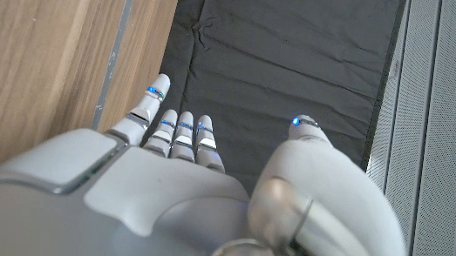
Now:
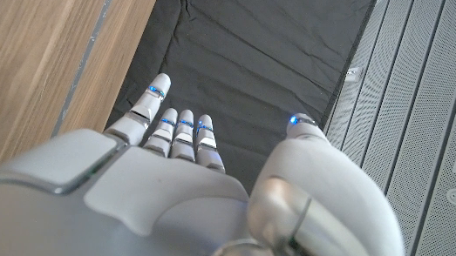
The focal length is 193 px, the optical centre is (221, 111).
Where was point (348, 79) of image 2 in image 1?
hidden
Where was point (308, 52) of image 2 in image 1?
[339, 58]
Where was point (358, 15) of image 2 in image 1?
[391, 6]
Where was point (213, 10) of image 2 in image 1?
[227, 35]
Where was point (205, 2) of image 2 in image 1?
[218, 28]
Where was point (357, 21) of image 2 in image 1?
[390, 13]
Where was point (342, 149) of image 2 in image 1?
[391, 155]
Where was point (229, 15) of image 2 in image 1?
[245, 36]
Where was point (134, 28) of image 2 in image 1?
[148, 74]
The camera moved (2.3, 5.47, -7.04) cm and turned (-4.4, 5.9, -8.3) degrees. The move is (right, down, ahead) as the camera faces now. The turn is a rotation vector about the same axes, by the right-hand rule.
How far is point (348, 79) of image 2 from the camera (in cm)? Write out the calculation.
Same point in image 1: hidden, so can't triangulate
Depth by eye ≈ 181.4 cm
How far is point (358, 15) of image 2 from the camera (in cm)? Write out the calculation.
Same point in image 1: (391, 6)
Lens distortion: small, but non-square pixels can throw off triangulation
Depth by eye ≈ 89.2 cm
